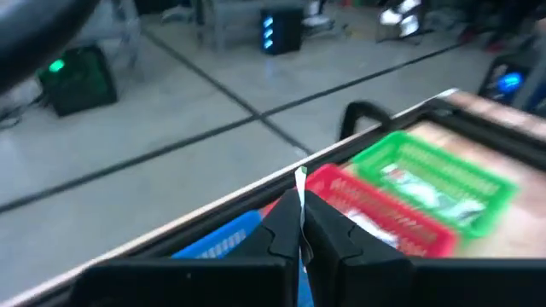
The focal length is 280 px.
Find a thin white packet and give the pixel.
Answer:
(300, 181)

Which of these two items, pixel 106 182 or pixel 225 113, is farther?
pixel 225 113

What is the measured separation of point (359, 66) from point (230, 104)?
5.547 ft

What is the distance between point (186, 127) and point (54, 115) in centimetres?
116.0

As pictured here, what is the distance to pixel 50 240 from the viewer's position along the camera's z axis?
130.4 centimetres

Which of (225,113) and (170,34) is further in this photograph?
(170,34)

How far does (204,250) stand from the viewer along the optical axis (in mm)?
251

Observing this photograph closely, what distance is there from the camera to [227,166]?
1.750 meters

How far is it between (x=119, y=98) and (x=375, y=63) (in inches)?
109.38

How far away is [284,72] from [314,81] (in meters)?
0.389

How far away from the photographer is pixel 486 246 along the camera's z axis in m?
0.314

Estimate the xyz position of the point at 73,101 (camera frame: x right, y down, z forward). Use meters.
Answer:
(-1.639, -0.450, 2.229)

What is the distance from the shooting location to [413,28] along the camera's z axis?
3389 mm

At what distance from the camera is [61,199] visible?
4.990 ft

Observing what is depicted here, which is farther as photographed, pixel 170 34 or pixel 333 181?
pixel 170 34

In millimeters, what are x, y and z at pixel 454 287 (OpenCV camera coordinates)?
(24, 17, 36)

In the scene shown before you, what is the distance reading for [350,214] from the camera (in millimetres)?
324

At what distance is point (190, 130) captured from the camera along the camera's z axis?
209.2cm
